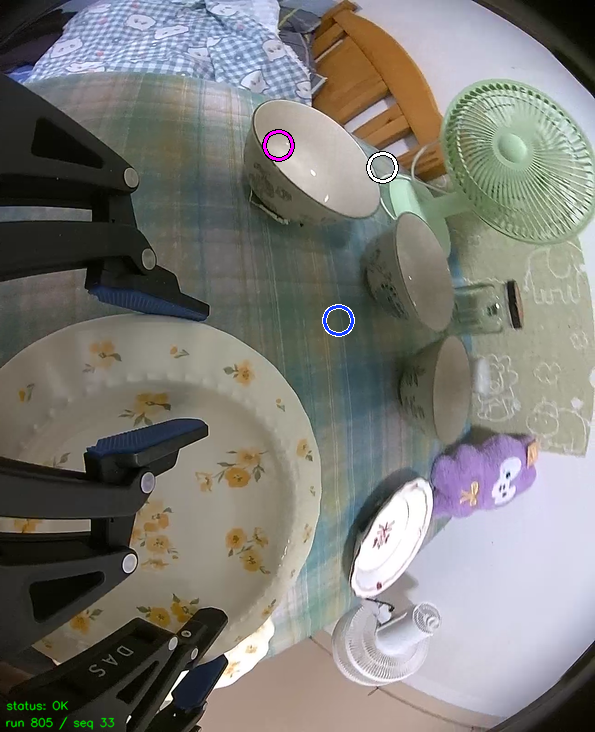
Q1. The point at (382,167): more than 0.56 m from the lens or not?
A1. no

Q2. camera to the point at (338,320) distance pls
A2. roughly 0.265 m

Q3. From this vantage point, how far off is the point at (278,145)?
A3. roughly 0.189 m

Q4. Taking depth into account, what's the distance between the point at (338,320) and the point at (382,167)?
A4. roughly 0.293 m

